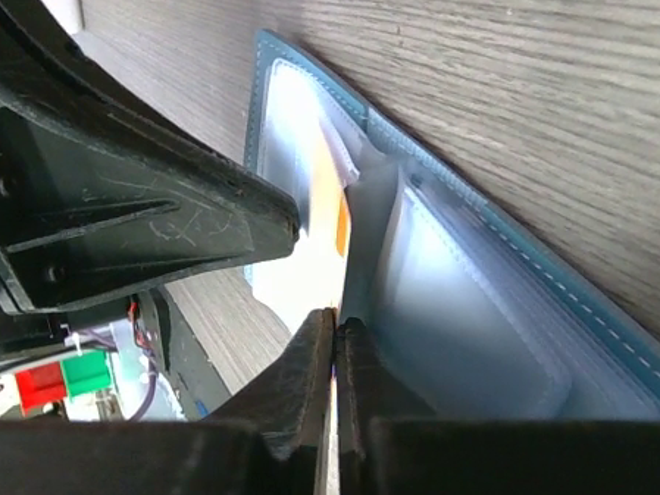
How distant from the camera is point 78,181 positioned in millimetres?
161

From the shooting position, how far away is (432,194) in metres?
0.124

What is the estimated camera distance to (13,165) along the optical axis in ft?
0.516

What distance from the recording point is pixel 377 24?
135 mm

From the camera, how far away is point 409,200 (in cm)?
12.8

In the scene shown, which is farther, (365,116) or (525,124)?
(365,116)

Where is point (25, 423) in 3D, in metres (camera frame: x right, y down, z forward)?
(-0.019, 0.011, 0.035)

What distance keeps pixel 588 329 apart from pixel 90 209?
13.4 cm

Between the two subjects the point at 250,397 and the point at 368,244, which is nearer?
the point at 250,397

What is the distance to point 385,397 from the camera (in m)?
0.089

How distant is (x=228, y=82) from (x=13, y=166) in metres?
0.095

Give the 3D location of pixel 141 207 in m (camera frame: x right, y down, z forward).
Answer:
(-0.053, -0.011, 0.164)

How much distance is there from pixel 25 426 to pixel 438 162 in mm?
103

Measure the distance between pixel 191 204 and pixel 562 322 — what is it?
107 mm

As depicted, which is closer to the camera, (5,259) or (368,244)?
(368,244)

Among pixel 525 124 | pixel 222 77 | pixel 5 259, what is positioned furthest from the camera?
pixel 222 77

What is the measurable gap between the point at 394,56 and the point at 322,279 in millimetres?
60

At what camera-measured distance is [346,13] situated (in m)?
0.146

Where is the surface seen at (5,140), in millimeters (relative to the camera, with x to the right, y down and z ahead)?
(-86, -28, 154)

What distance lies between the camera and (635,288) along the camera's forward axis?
90mm

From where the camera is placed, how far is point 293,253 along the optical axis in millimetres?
181

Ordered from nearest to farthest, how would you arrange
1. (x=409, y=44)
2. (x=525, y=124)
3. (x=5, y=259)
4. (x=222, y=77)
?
1. (x=525, y=124)
2. (x=409, y=44)
3. (x=5, y=259)
4. (x=222, y=77)

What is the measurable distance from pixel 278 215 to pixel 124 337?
0.641 m
